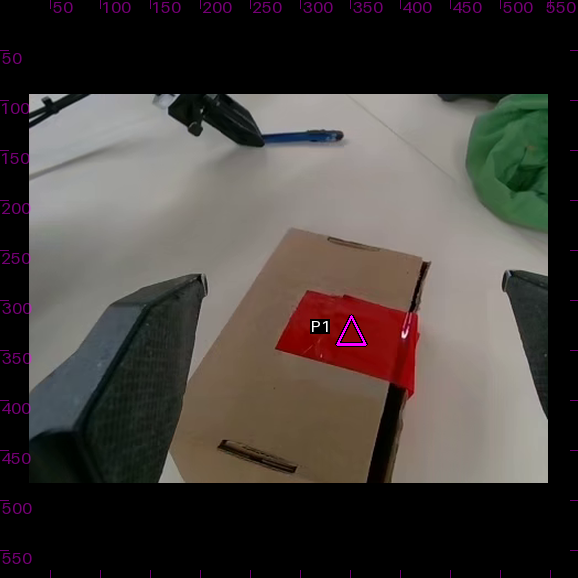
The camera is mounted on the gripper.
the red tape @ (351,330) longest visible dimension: 7cm
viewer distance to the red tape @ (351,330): 23cm
